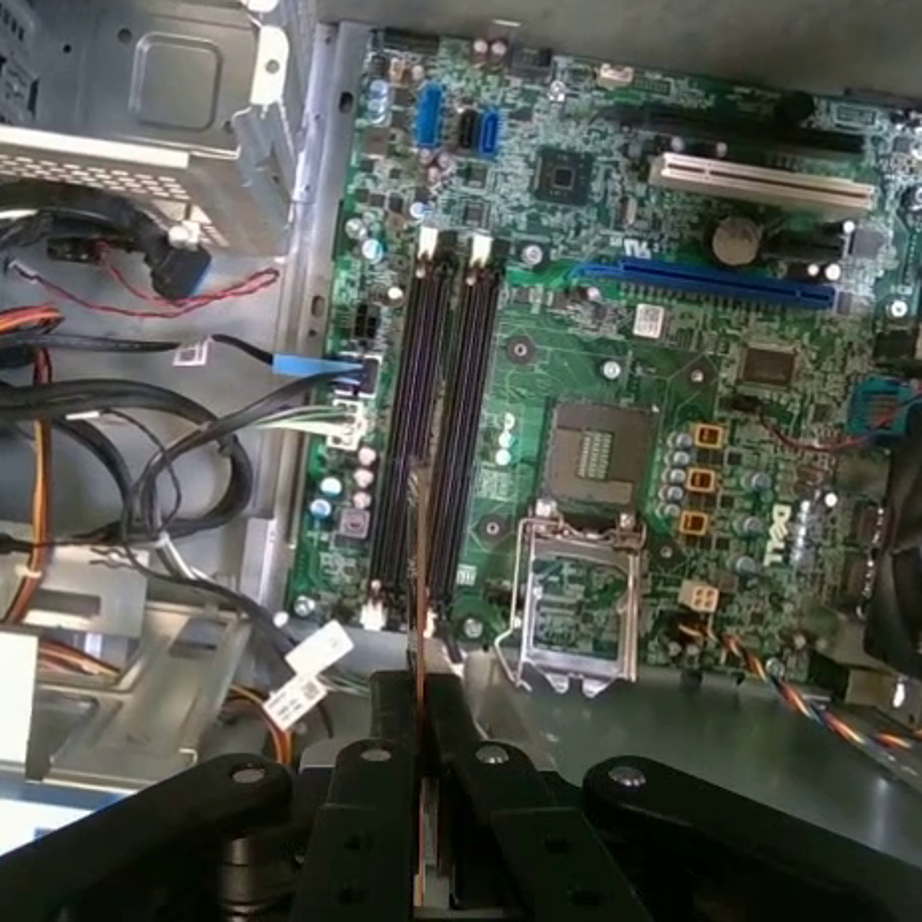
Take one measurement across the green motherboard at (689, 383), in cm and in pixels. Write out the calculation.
Actual size ≈ 23.0 cm
Edges: (330, 326), (891, 415)
Size in pixels = √((891 - 330)² + (415 - 326)²) = 568 px
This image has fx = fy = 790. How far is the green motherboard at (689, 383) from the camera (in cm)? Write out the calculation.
Depth = focal length × actual size / size in pixels = 790 × 23.0 / 568 = 32.0 cm
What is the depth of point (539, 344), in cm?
32.5
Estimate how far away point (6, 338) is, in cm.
30.1
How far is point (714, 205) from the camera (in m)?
0.321
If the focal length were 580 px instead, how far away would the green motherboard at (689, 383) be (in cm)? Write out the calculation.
Depth = focal length × actual size / size in pixels = 580 × 23.0 / 568 = 23.5 cm
